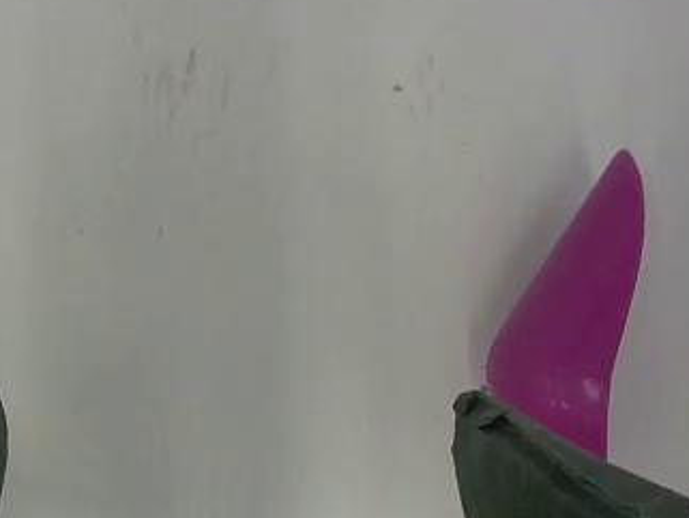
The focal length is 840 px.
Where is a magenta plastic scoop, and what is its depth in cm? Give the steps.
Position in the image: (550, 364)
Opposite edges: (526, 288), (629, 307)
Size in pixels = sqrt((629 - 526)**2 + (307 - 288)**2) = 105 px
Physical size ~ 3.8 cm
Distance from the camera = focal length * physical size / size in pixels = 840 * 3.8 / 105 = 30.4 cm
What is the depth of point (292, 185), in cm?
37.2
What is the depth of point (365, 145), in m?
0.374
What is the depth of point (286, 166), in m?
0.374
